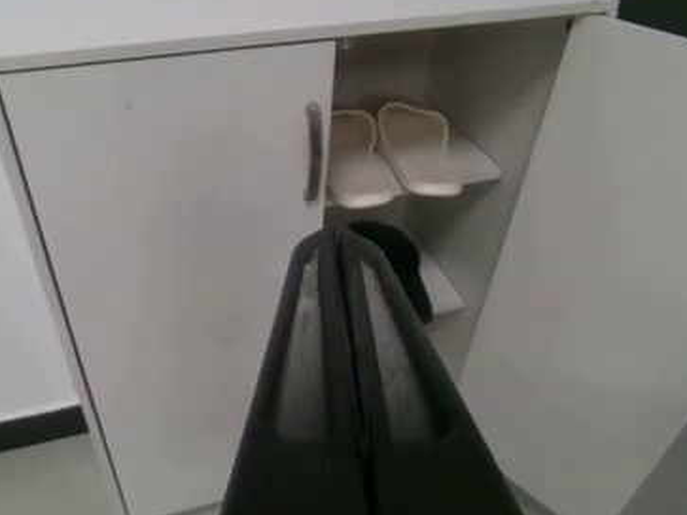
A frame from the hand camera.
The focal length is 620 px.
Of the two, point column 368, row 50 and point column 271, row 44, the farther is point column 368, row 50.
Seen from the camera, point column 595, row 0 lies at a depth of 51 cm.
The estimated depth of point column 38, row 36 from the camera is 38 cm.
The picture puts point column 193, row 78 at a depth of 42 cm.
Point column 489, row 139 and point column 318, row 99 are 30 cm apart.
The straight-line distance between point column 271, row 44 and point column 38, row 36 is 15 cm.
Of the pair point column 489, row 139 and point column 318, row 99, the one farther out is point column 489, row 139.
